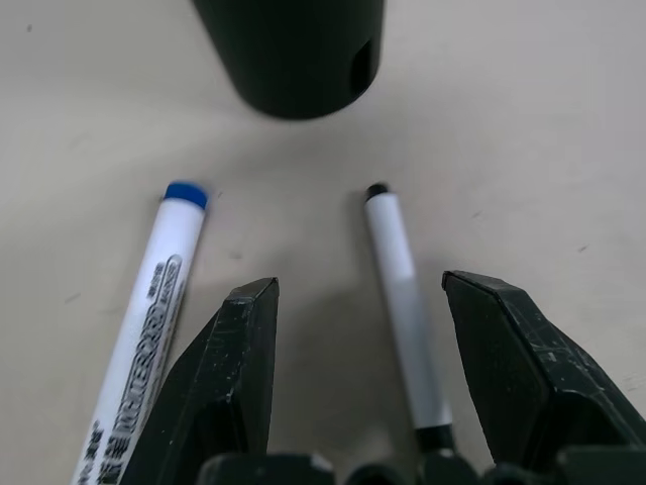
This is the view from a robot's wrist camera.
Q1. In terms of distance from the camera, by what margin does point (434,154) exceed the blue-capped marker at (142,320) in cm?
A1. Depth difference is 2.2 cm.

Q2. Point (304,263) is how far from the camera in cm?
A2. That's 13.0 cm.

Q3. What is the Euclidean distance between the dark-tipped marker at (404,304) and the blue-capped marker at (142,320) in cm?
A3. Looks like 7.9 cm.

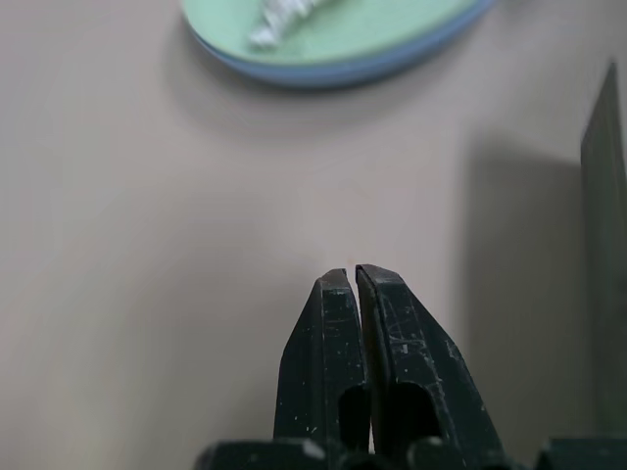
Q4. The light blue plate at (343,75) is how far from the camera in cm?
A4. That's 18.7 cm.

Q5. What is the Euclidean distance between point (195,125) and the light blue plate at (343,75) in cm?
A5. Looks like 8.5 cm.

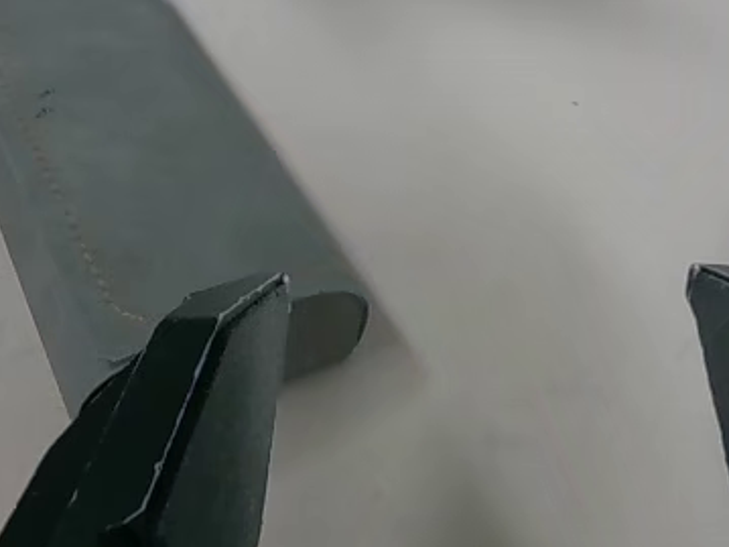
Q6. Point (90,161) is how far from the camera in cm?
A6. That's 16.6 cm.

Q7. What is the Euclidean distance between point (713,379) and point (90,161) in cm?
A7. Looks like 12.6 cm.

